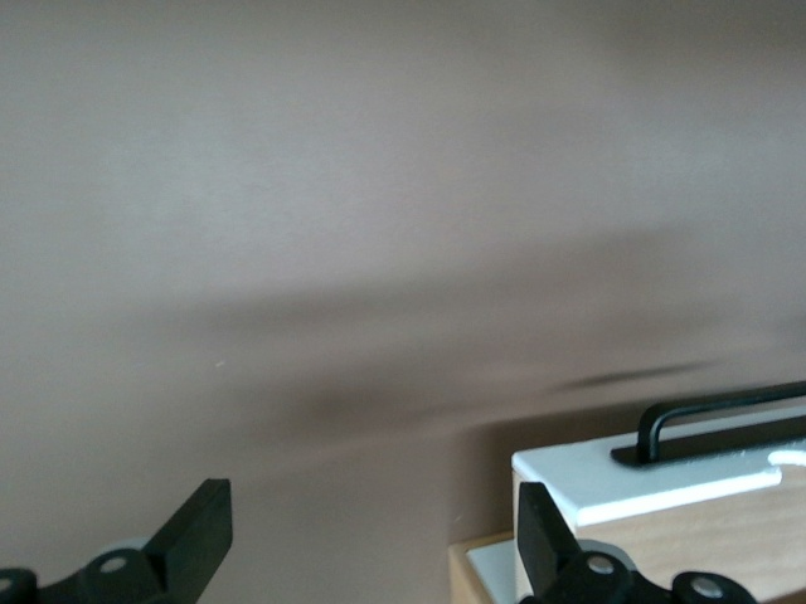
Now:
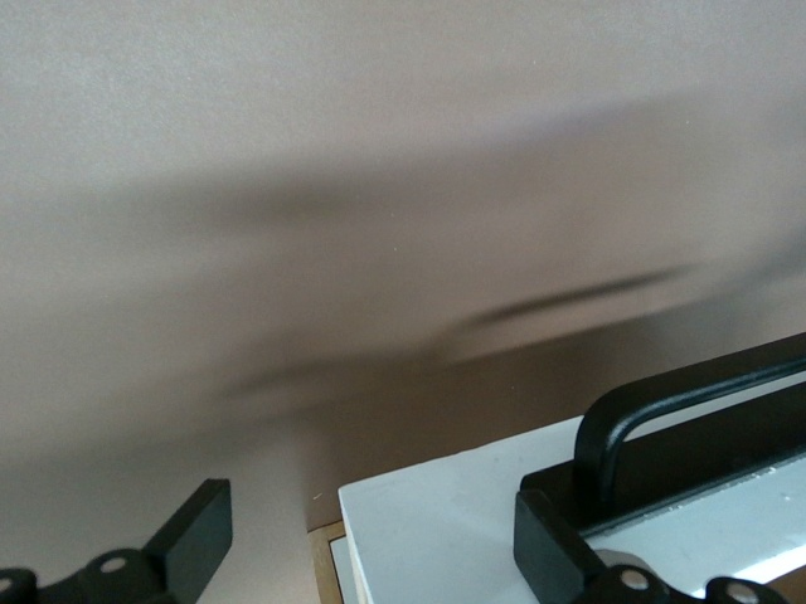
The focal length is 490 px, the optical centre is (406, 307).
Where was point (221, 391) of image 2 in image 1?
[415, 432]
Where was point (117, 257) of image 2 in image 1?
[379, 346]
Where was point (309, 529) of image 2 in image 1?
[449, 543]
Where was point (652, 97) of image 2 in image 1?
[679, 271]
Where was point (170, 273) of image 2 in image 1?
[403, 358]
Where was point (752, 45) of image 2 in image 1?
[740, 244]
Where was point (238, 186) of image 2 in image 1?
[445, 313]
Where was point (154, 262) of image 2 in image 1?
[396, 351]
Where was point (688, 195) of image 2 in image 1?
[706, 331]
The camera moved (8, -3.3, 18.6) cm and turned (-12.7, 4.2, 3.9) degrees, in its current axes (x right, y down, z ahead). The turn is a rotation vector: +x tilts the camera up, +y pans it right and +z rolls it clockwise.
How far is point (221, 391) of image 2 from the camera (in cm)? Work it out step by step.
Same point in image 1: (415, 432)
Lens distortion: small
Corrected for the turn = (415, 432) rotated by (12.7, -4.2, -3.9) degrees = (384, 321)
Shift in x = 384 - 221 = 163 px
Pixels from centre = 384 - 406 = -22 px
Depth = (focal length · move right - pixels from centre · move ahead) / shift = (490 · 8 - (-22) · 18.6) / 163 = (3920 - (-409.2)) / 163 = 4329.2 / 163 = 26.6 cm
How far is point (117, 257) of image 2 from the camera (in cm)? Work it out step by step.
Same point in image 1: (379, 346)
Lens distortion: small
Corrected for the turn = (379, 346) rotated by (12.7, -4.2, -3.9) degrees = (341, 240)
Shift in x = 341 - 117 = 224 px
Pixels from centre = 341 - 406 = -65 px
Depth = (focal length · move right - pixels from centre · move ahead) / shift = (490 · 8 - (-65) · 18.6) / 224 = (3920 - (-1209)) / 224 = 5129 / 224 = 22.9 cm
